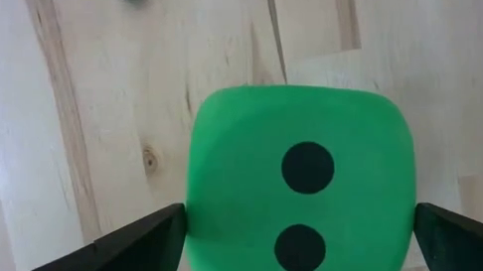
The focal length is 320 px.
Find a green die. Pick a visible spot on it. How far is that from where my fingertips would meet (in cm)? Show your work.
Where the fingertips would meet: at (303, 214), depth: about 11.0 cm
Green die: at (302, 195), depth: about 10.2 cm
Ahead = object depth - fingertip depth = 10.2 - 11.0 = -0.8 cm
Right of the fingertips: about -0.1 cm
Down from the fingertips: about -0.7 cm
Straight-line distance = sqrt(ahead^2 + right^2 + down^2) = sqrt((-0.8)^2 + (-0.1)^2 + (-0.7)^2) = 1.1 cm
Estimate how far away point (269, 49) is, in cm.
17.7
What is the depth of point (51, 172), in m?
0.183
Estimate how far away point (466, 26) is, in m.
0.175
